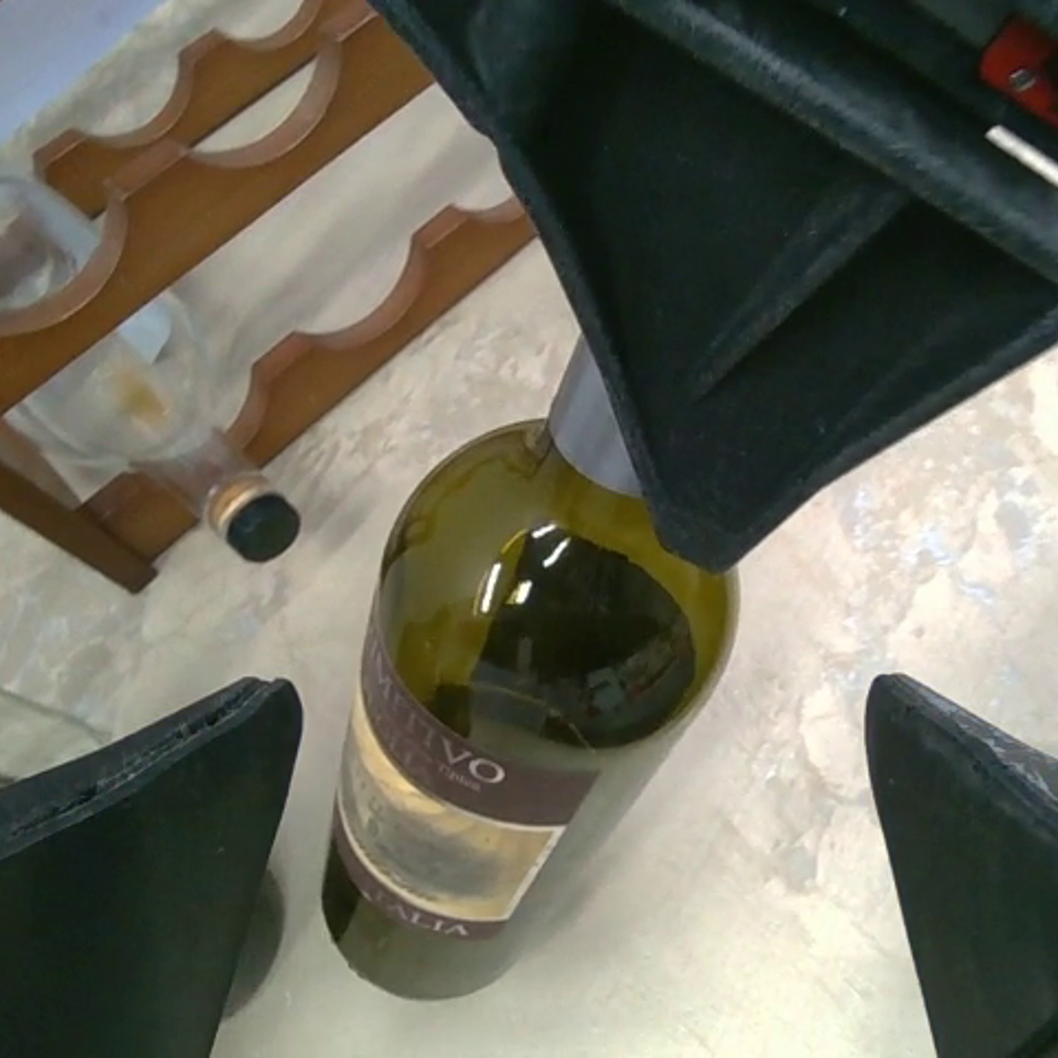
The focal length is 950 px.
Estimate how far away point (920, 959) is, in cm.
12.2
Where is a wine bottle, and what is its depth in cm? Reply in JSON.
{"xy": [545, 651], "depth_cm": 16.2}
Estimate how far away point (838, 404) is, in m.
0.123
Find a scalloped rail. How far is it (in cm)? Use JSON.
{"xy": [188, 197], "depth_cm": 33.3}
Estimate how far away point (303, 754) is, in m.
0.386
